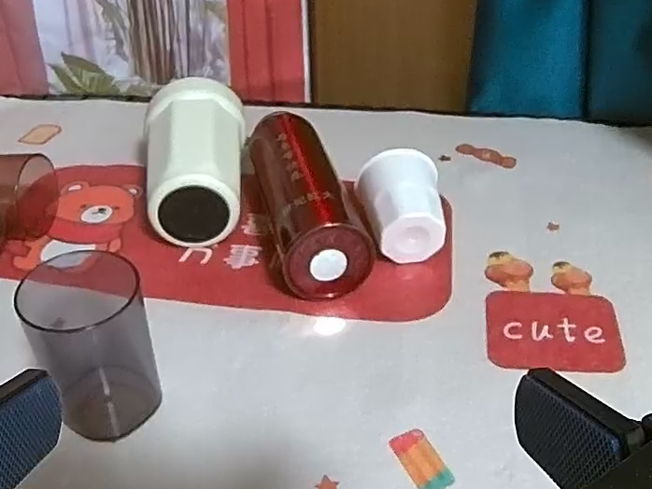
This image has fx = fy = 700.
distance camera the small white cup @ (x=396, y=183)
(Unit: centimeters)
50.7 cm
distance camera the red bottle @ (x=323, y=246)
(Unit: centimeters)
46.2 cm
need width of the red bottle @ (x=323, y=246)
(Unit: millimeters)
60 mm
